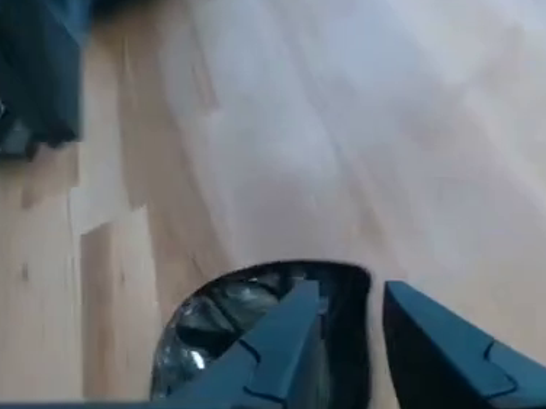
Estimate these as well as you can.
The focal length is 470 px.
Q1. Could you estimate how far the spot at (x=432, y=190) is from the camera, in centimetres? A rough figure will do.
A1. 21 centimetres

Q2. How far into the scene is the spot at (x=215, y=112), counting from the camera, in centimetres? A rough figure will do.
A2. 29 centimetres

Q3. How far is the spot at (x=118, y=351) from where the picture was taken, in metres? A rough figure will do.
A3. 0.23 metres

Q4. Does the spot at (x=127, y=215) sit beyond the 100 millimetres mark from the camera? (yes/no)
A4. yes

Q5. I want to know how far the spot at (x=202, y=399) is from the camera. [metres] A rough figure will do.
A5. 0.06 metres

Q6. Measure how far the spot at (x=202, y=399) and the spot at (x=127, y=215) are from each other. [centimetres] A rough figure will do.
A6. 23 centimetres

